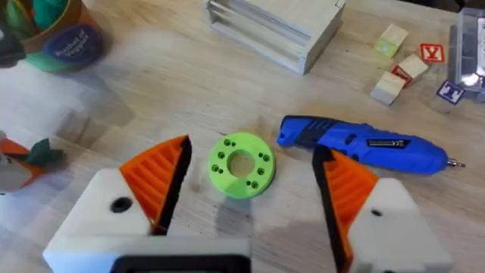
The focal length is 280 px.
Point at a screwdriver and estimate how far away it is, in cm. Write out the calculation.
Position in the image: (364, 142)
Edge pixels: (280, 126), (455, 162)
Size in pixels = √((455 − 280)² + (162 − 126)²) = 179 px
Actual size ≈ 22.7 cm
Depth = focal length × actual size ÷ size in pixels = 280 × 22.7 ÷ 179 = 35.5 cm
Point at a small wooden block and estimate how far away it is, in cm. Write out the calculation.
Position in the image: (430, 52)
Edge pixels: (420, 52), (443, 52)
Size in pixels = 443 − 420 = 23 px
Actual size ≈ 3.2 cm
Depth = focal length × actual size ÷ size in pixels = 280 × 3.2 ÷ 23 = 39.0 cm
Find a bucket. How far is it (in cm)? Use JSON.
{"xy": [58, 39], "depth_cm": 38.6}
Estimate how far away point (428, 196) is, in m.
0.35
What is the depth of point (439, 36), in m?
0.43
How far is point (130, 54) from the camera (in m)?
0.46
